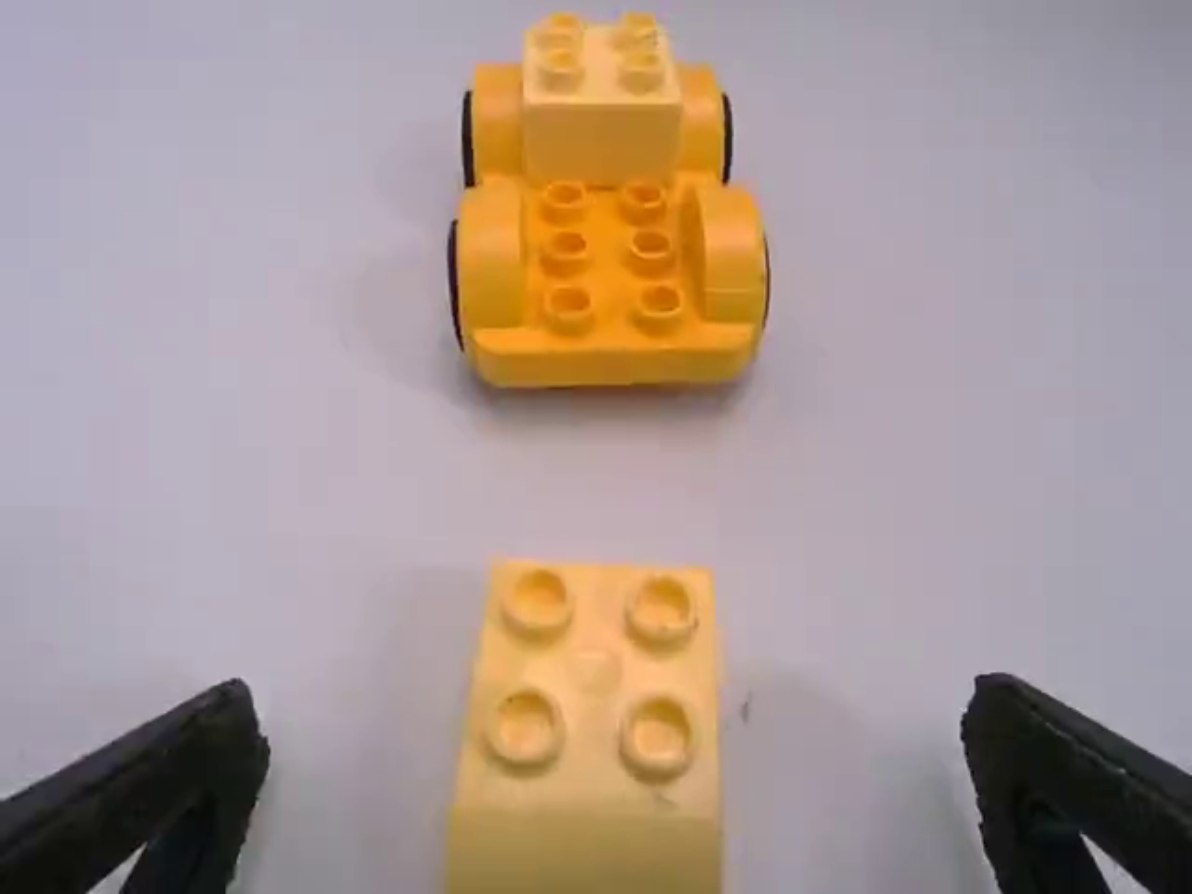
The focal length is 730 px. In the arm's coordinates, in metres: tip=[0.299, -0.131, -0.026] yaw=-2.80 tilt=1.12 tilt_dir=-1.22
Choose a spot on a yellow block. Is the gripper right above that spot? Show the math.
Yellow block: at (591, 725)
Going straight down, the gripper lands at: (615, 717)
Error right in the picture ≈ -0.002 m
Error up in the picture ≈ -0.003 m
Picture right, in the arm's axes = (cos(yaw), sin(yaw)) = (cos(-2.80), sin(-2.80)) = (-0.942, -0.335)
Picture up, in the arm's axes = (-sin(yaw), cos(yaw)) = (0.335, -0.942)
Move = error right × picture right + error up × picture up = -0.002 × (-0.942, -0.335) + (-0.003) × (0.335, -0.942) = (0.001, 0.003) m
New position = tip + move = (0.299, -0.131) + (0.001, 0.003) = (0.300, -0.128) m
Length of the move = √(0.001² + 0.003²) = 0.003 m
Lined up (within 0.02 m)? 0.003 < 0.02, so yes
